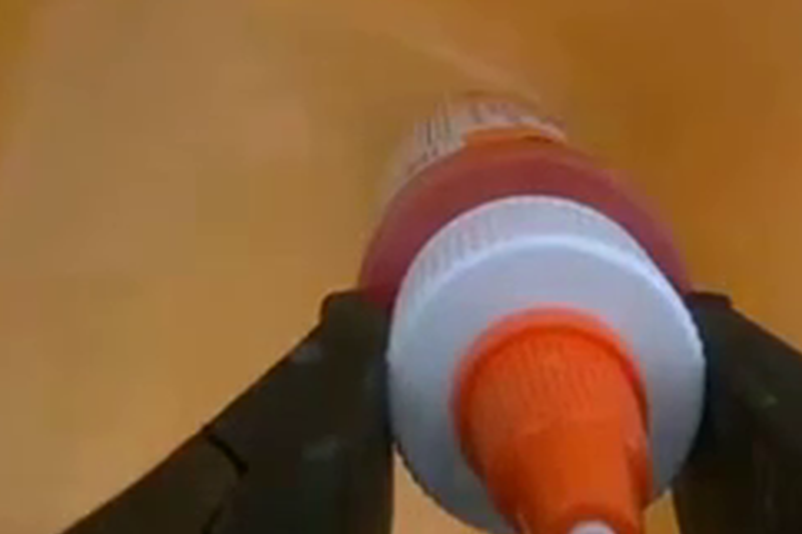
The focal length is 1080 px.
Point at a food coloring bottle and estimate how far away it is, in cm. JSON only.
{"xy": [531, 333], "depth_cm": 9.0}
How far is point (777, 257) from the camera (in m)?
0.15
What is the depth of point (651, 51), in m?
0.17
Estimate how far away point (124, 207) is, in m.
0.19
